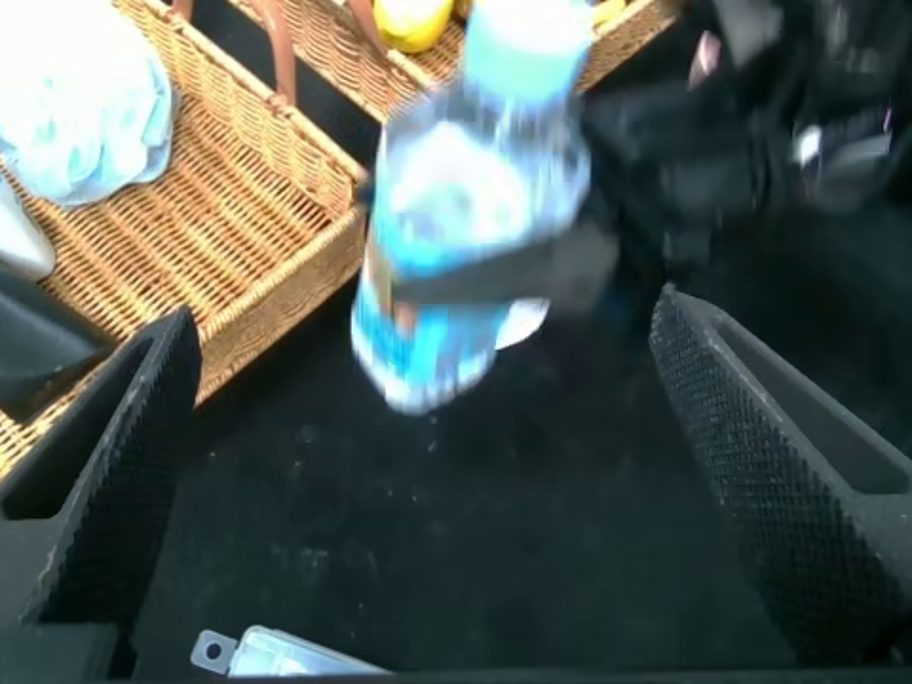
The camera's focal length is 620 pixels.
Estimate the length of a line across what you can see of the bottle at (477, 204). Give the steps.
Actual span ≈ 6.4 cm
Opposite edges: (378, 189), (573, 219)
Apparent span = √((573 − 378)² + (219 − 189)²) = 197 px
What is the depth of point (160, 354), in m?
0.097
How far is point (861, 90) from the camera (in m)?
0.220
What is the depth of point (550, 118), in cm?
17.2
